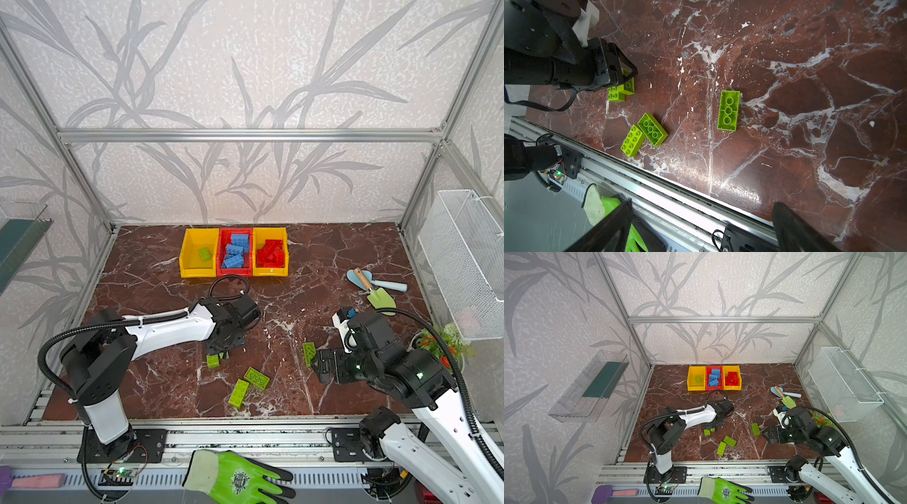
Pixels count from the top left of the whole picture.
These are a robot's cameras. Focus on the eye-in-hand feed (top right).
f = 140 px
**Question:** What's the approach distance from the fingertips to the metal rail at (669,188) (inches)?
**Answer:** 6.3

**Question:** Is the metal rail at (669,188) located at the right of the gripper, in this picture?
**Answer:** No

